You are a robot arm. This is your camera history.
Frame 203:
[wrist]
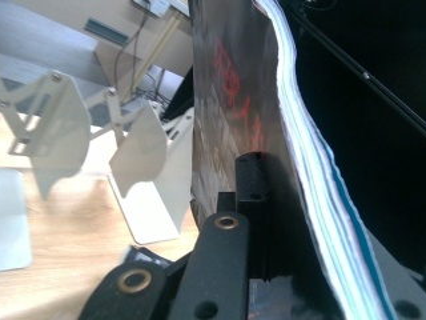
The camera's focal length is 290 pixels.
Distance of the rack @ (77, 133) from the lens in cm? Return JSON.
{"result_cm": 32.0}

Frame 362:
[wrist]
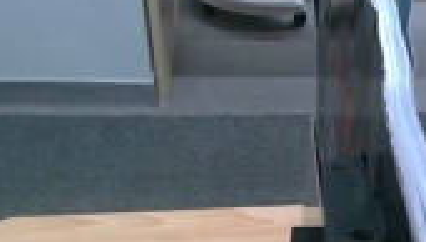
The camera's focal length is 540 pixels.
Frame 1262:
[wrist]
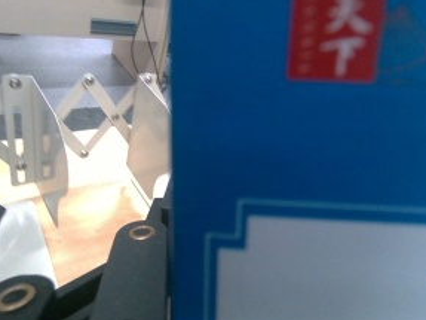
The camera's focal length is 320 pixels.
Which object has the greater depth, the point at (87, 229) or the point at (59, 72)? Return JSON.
{"result": "point at (59, 72)"}

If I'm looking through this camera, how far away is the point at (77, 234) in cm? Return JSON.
{"result_cm": 36.0}

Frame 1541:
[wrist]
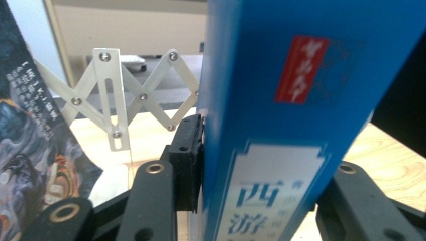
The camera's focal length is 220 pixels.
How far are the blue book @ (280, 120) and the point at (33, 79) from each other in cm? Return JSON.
{"result_cm": 21.4}

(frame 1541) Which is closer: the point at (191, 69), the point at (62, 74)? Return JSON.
{"result": "point at (62, 74)"}

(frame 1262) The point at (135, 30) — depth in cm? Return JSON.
{"result_cm": 157.8}

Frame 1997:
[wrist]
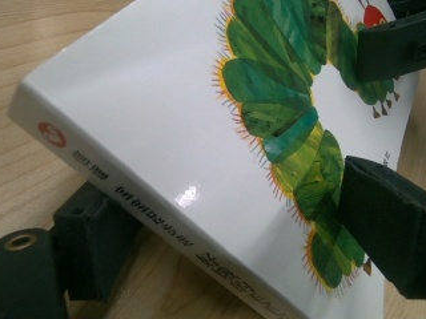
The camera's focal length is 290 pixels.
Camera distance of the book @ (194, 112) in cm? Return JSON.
{"result_cm": 7.0}

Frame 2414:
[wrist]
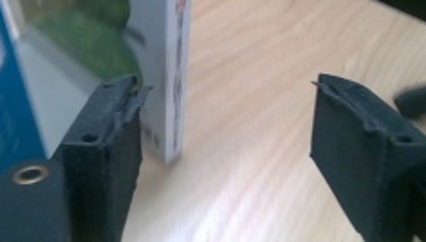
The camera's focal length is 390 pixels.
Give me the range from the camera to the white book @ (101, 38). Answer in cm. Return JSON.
{"result_cm": 22.1}

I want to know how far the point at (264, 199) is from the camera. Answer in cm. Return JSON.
{"result_cm": 25.0}

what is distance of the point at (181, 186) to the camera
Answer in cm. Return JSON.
{"result_cm": 24.7}

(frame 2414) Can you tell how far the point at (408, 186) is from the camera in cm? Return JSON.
{"result_cm": 7.6}

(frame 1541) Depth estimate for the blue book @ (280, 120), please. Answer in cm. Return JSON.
{"result_cm": 5.0}

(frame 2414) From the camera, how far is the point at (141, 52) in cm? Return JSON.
{"result_cm": 20.0}

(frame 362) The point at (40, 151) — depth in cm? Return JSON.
{"result_cm": 151.8}

